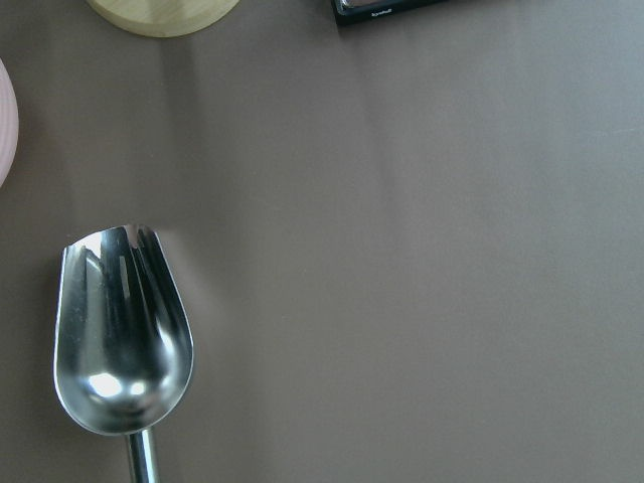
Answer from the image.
How far away from the viewer does the metal scoop @ (122, 343) sit?
1: 0.331 metres
2: 0.193 metres
3: 0.113 metres
4: 0.066 metres
=> 1
Give the 3D distance separating the surface at (138, 90) and the metal scoop @ (122, 343).
1: 0.193 metres
2: 0.136 metres
=> 1
please estimate depth for the surface at (608, 202)
1: 0.542 metres
2: 0.360 metres
=> 2
Can you estimate how far the surface at (608, 202) is from the surface at (89, 312)?
1: 0.398 metres
2: 0.197 metres
=> 1
Camera-to-surface at (589, 261) range?
1: 0.688 metres
2: 1.322 metres
3: 2.539 metres
4: 0.358 metres
=> 4
